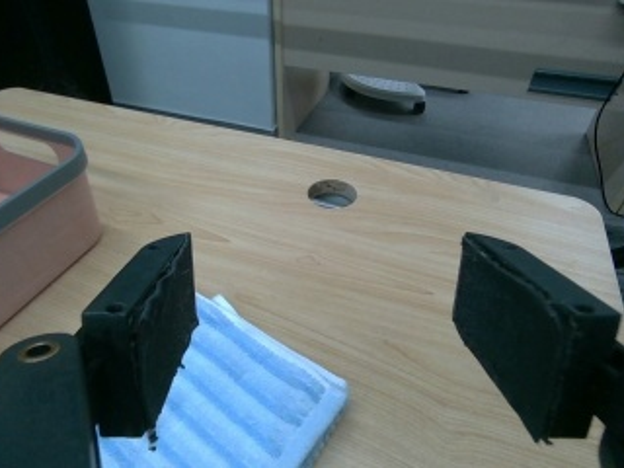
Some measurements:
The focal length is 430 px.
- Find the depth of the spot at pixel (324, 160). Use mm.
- About 473mm.
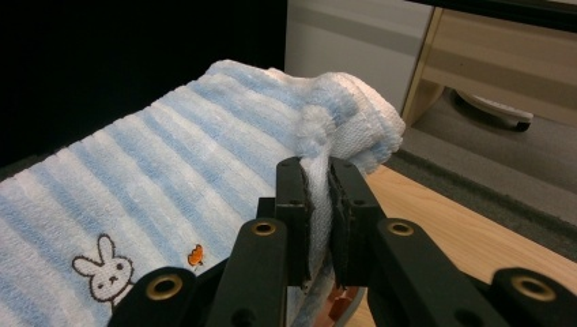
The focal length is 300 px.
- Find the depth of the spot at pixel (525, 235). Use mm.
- About 1059mm.
